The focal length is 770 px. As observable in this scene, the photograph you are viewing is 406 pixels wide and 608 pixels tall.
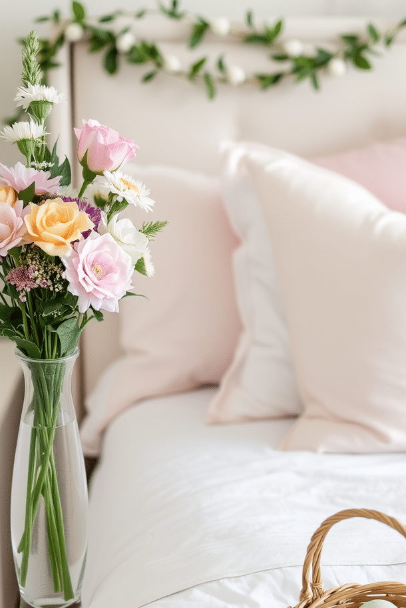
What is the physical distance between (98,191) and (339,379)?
0.55m

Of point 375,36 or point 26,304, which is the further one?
point 375,36

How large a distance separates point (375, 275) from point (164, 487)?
454mm

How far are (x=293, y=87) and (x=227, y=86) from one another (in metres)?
0.14

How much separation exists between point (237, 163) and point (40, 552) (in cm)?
79

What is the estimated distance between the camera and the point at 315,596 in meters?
0.74

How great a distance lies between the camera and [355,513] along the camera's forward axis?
0.73 metres

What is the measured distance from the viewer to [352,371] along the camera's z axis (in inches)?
47.4

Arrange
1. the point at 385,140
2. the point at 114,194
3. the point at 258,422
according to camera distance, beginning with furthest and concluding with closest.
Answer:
the point at 385,140
the point at 258,422
the point at 114,194

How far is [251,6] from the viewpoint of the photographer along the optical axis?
67.7 inches

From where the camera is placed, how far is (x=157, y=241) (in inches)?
57.9

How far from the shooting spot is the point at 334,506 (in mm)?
1040

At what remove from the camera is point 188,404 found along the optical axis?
57.0 inches

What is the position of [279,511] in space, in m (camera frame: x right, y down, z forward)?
(0.10, 0.27, 1.01)

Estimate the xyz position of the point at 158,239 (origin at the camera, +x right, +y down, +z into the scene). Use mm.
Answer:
(-83, -121, 1465)

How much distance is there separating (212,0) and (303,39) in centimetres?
24

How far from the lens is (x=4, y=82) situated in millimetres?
1735

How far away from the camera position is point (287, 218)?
127 cm

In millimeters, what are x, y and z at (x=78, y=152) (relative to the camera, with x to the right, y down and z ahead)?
(-132, -161, 831)

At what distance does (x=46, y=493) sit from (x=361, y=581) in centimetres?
36

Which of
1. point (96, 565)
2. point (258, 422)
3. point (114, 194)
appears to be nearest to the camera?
point (114, 194)

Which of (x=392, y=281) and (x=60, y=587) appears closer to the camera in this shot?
(x=60, y=587)

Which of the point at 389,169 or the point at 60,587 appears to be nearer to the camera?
the point at 60,587
